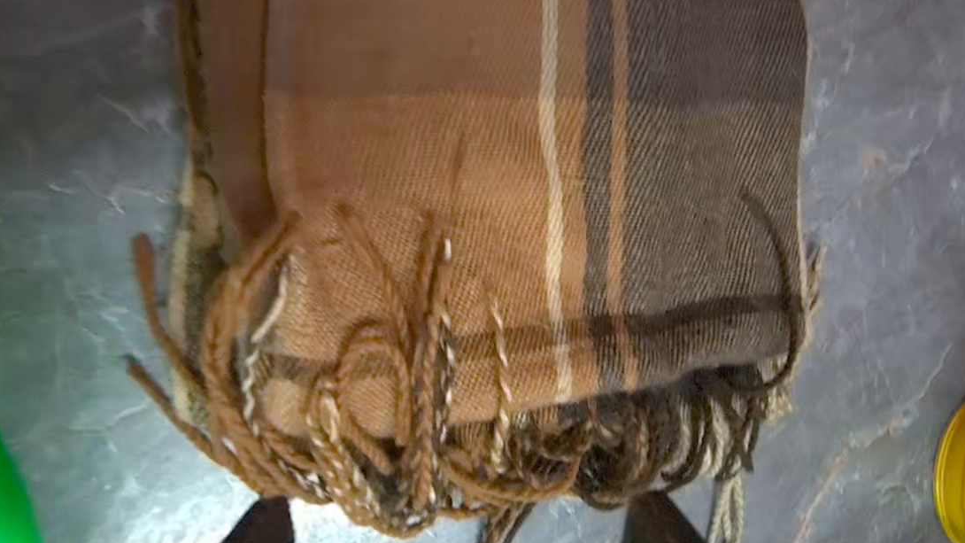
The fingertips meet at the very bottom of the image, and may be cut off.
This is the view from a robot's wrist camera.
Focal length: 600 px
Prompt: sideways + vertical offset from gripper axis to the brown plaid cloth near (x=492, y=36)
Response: right 1.2 centimetres, up 3.3 centimetres

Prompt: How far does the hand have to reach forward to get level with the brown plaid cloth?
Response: 16.4 centimetres

